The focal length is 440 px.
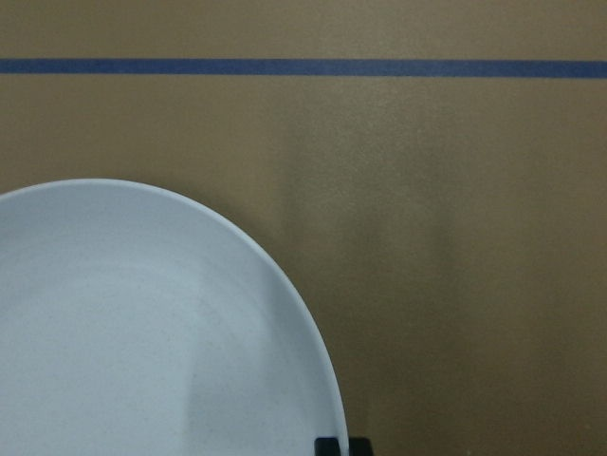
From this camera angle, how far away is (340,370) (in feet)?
0.596

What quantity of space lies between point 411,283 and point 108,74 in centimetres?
19.4

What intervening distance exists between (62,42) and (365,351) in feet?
0.780

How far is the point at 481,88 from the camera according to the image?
215mm

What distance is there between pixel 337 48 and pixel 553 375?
182 millimetres

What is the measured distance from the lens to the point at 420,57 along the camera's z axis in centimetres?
22.4

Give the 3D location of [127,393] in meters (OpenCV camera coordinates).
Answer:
(-0.078, 0.073, 0.192)

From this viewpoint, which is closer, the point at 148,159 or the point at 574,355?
the point at 574,355

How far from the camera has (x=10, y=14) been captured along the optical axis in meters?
0.261

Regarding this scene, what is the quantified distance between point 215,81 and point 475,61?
13.4cm

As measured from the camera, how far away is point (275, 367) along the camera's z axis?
182 mm

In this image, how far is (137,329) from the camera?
198 millimetres

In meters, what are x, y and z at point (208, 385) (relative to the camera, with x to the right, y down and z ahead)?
(-0.042, 0.068, 0.189)

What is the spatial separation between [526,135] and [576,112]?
0.027 m

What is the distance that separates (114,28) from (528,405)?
27.9cm

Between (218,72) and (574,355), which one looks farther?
(218,72)

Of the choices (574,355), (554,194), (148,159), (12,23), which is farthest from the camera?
(12,23)

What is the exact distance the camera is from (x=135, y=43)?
0.245 m

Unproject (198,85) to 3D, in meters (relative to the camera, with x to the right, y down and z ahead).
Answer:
(-0.056, -0.074, 0.232)

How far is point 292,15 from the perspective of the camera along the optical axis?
0.788ft

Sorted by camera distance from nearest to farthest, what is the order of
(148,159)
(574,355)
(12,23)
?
(574,355), (148,159), (12,23)

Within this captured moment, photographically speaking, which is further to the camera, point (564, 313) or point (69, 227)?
point (69, 227)

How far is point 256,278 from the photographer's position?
18.5 cm
